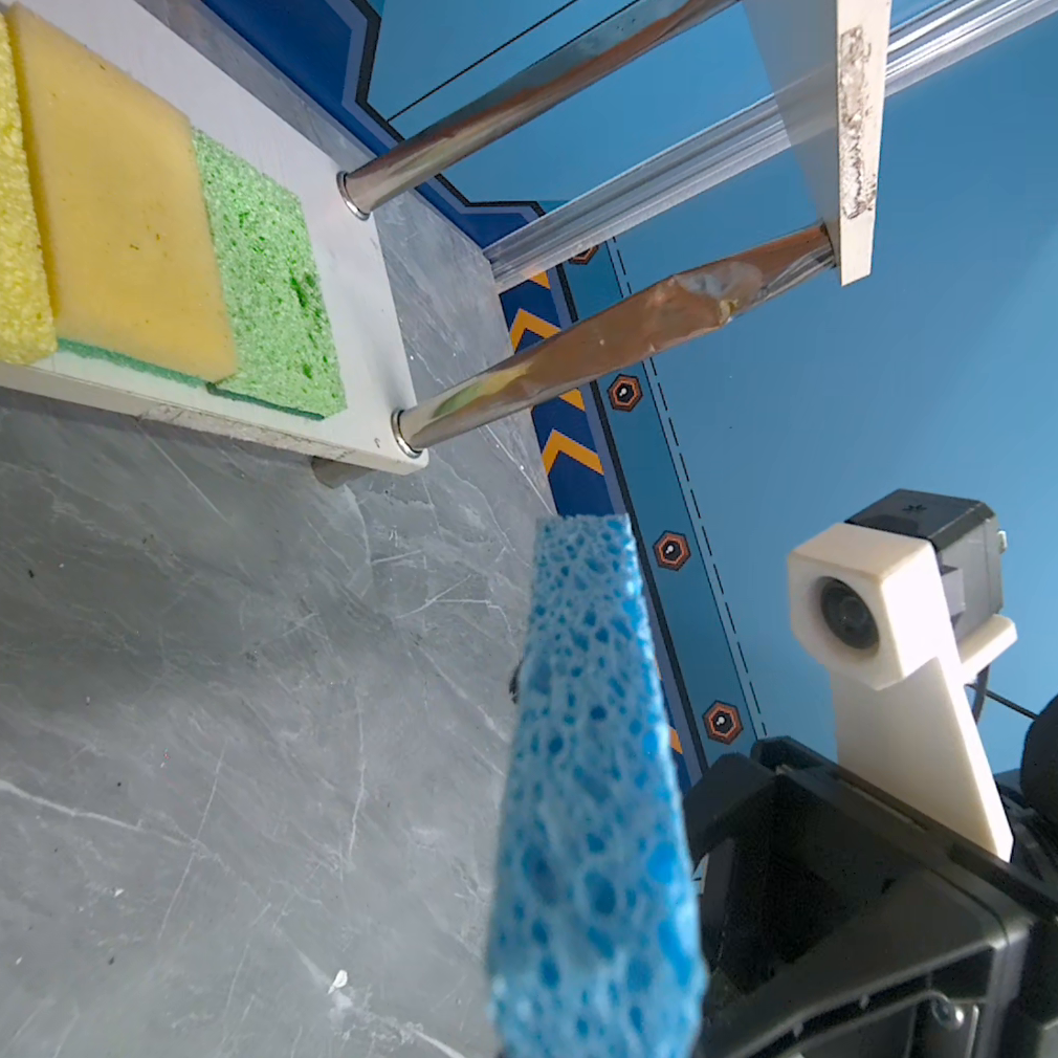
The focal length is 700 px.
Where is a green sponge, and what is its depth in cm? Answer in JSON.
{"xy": [284, 340], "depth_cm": 32.7}
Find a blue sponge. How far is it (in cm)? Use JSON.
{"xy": [598, 973], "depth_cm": 5.6}
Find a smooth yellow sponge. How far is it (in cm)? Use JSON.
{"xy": [130, 262], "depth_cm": 25.8}
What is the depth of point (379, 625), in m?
0.465
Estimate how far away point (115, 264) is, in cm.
25.1
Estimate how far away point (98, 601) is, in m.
0.297
